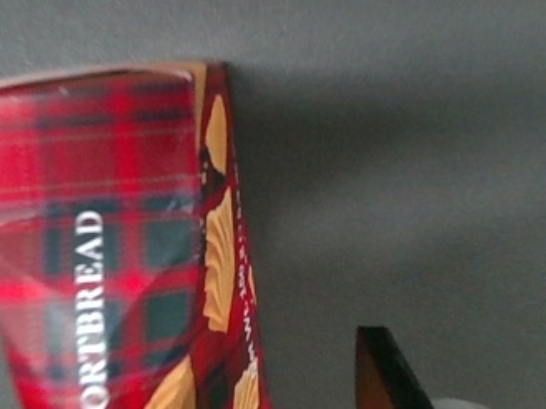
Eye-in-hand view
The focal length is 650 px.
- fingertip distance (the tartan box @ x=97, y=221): 7.0 cm.
